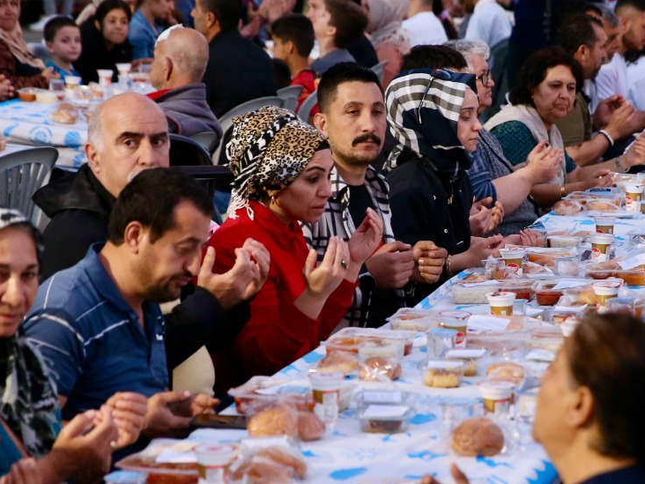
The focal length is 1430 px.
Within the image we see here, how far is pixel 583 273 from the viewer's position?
194 inches

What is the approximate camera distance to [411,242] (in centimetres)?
535

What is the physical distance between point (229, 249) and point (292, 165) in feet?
1.07

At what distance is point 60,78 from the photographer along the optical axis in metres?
9.09

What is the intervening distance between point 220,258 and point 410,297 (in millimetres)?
1077

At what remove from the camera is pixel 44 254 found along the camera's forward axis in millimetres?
4418

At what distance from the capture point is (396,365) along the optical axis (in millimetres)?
3814

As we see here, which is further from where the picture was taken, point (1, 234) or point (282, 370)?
point (282, 370)

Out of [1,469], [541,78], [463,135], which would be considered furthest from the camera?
[541,78]

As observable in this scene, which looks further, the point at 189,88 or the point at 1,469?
the point at 189,88

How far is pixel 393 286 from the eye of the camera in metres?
5.03

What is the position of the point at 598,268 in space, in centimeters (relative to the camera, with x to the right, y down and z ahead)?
(96, 9, 494)

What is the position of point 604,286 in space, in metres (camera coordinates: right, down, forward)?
(0.90, 0.14, 4.52)

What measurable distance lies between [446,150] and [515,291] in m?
1.00

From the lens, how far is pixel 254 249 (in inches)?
168

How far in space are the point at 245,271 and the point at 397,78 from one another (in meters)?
1.70

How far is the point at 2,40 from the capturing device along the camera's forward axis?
8.90 m

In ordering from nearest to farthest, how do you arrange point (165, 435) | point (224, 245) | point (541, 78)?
point (165, 435) → point (224, 245) → point (541, 78)

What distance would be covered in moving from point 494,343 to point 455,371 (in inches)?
13.9

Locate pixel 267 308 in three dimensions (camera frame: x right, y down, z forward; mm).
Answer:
(-168, 203, 4434)

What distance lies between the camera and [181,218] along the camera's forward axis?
11.9ft

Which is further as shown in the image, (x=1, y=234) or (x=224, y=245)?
(x=224, y=245)

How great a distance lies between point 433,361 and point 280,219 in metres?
0.97
